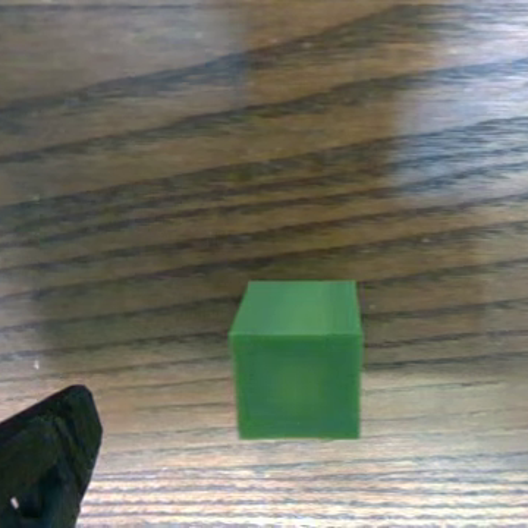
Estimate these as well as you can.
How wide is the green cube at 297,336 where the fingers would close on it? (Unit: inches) 1.0 in
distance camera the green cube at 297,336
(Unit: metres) 0.092 m
